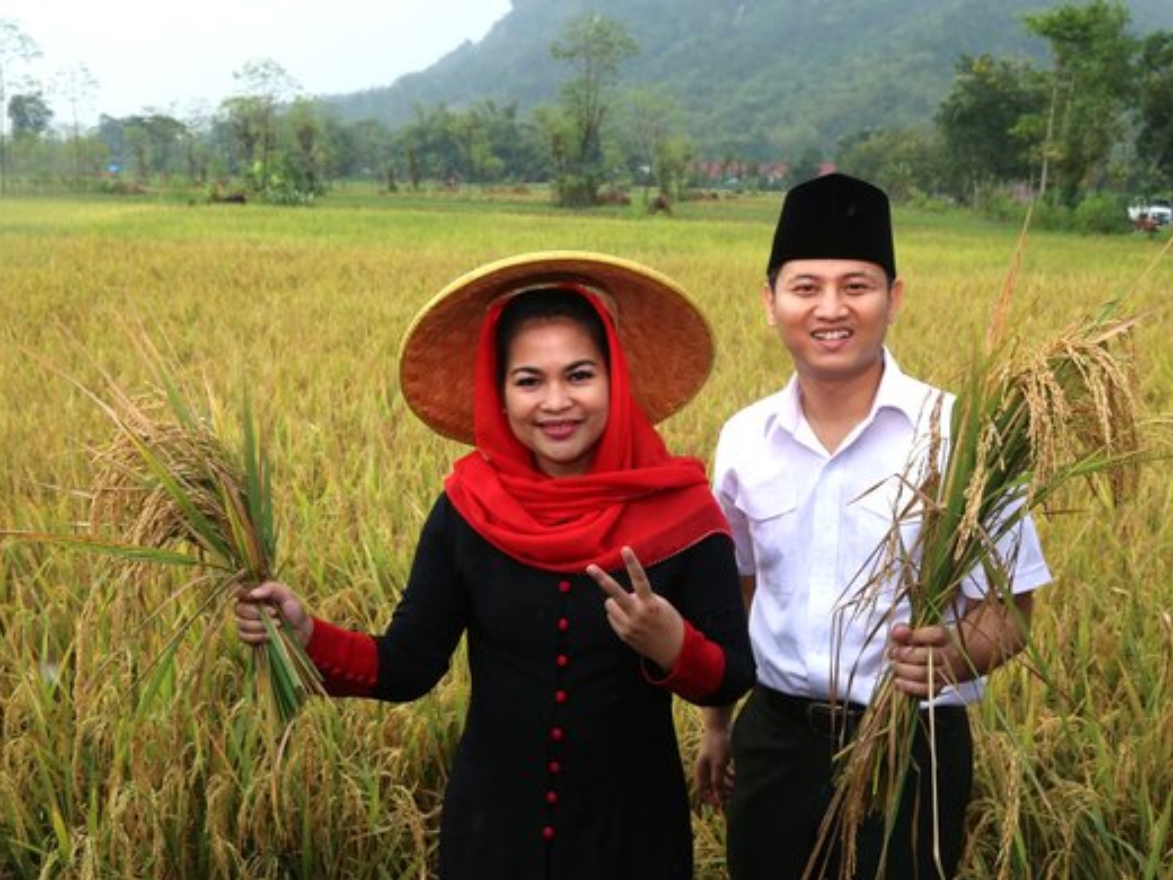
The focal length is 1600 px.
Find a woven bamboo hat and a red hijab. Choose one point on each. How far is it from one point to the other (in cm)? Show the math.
Woven bamboo hat: at (619, 287), depth ≈ 223.9 cm
Red hijab: at (585, 499), depth ≈ 204.5 cm
Gap in the image plane ≈ 30.2 cm
Depth gap = 223.9 − 204.5 = 19.4 cm
Straight-line distance = √(gap in the image plane² + depth gap²) = √(30.2² + 19.4²) = 35.9 cm
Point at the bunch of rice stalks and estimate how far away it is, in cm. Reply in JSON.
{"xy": [977, 524], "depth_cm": 190.0}
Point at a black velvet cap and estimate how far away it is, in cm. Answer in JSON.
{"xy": [835, 224], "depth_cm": 215.7}
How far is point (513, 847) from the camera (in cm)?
210.6
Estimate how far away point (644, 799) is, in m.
2.129
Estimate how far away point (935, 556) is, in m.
1.950
